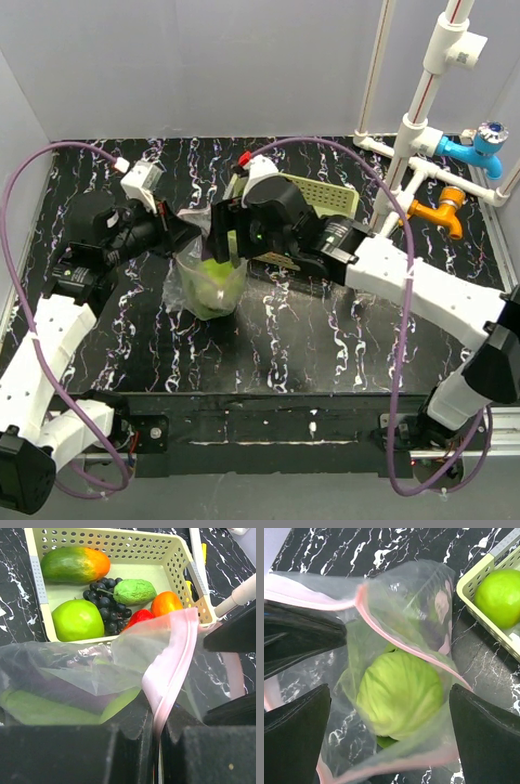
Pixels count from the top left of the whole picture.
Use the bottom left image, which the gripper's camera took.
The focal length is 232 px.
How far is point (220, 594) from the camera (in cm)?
60.0
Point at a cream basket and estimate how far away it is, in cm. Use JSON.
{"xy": [39, 579], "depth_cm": 31.9}
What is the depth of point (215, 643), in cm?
20.1
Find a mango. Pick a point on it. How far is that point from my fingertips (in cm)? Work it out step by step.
Where the fingertips would meet: at (156, 685), depth ≈ 14.9 cm
Mango: at (74, 564), depth ≈ 38.7 cm
Forward = object depth - fingertip depth = 38.7 - 14.9 = 23.8 cm
Right of the fingertips ≈ -14.2 cm
Down from the fingertips ≈ -17.6 cm
Straight-line distance = √(forward² + right² + down²) = √(23.8² + (-14.2)² + (-17.6)²) = 32.8 cm
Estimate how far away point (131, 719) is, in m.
0.084
